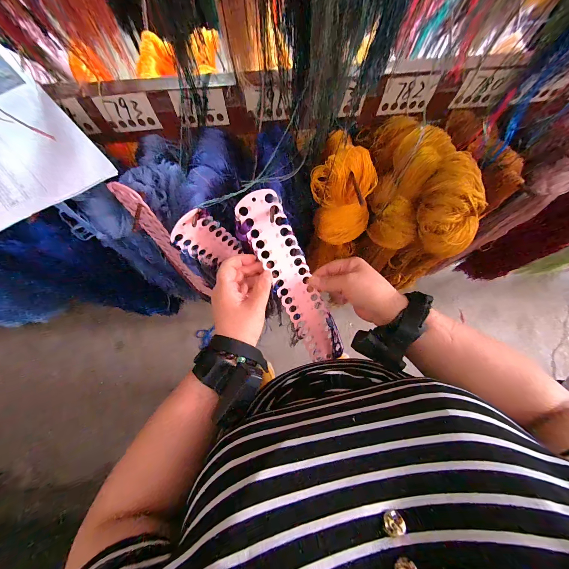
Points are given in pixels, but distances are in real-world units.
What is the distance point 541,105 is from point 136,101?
0.636 meters

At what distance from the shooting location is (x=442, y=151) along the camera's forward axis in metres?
0.336

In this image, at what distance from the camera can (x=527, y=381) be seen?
0.899ft

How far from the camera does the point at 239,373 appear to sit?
29.5 centimetres

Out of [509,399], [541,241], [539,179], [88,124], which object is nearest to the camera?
[509,399]

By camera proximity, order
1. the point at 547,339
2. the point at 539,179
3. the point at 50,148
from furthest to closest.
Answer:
the point at 547,339 > the point at 539,179 > the point at 50,148

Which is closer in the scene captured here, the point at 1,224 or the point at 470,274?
the point at 1,224

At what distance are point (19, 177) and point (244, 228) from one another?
0.892 ft

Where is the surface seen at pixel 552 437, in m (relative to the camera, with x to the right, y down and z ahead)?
(0.276, 0.157, 0.252)

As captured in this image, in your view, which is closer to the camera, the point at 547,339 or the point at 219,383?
the point at 219,383

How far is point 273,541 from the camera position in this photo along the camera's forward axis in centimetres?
15.7

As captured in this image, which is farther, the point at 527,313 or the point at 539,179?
the point at 527,313

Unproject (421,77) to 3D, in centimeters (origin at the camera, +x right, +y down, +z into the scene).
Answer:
(19.4, -29.3, 34.6)

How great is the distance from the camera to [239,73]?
0.335 meters

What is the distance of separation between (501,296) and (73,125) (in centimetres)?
197.9

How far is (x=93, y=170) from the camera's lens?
0.310 meters

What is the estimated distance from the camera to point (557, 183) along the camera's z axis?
0.429 m

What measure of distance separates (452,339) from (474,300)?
1.634 m

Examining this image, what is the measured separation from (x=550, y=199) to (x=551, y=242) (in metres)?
0.167

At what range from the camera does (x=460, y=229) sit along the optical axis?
1.109 feet

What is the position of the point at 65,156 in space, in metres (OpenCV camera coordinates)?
(-0.275, -0.161, 0.308)

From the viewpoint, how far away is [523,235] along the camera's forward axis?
23.99 inches

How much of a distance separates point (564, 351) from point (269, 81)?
6.432 feet
